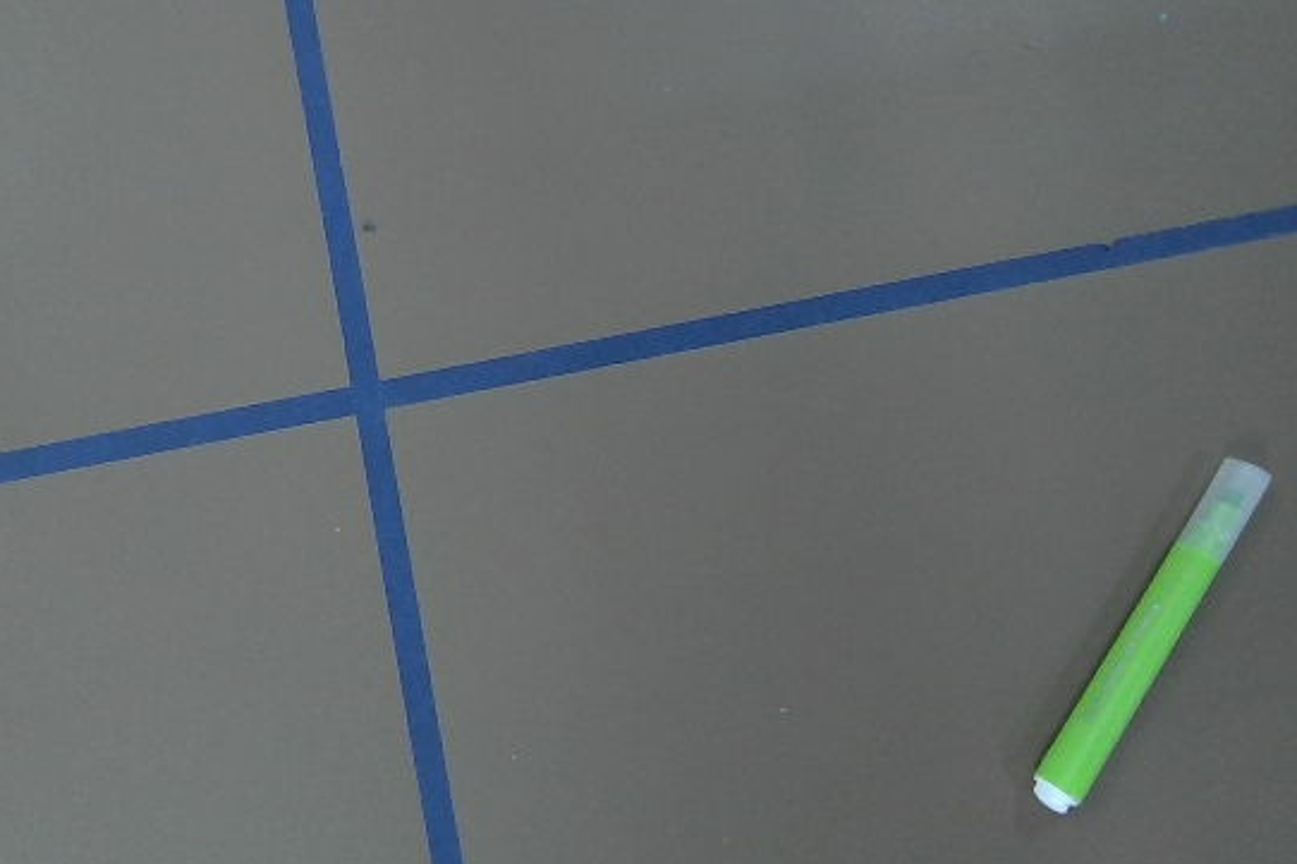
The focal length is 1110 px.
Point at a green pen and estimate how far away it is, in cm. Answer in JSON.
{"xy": [1075, 757], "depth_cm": 36.3}
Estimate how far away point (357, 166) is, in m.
0.396
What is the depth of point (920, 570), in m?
0.383
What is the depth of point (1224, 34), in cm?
41.0
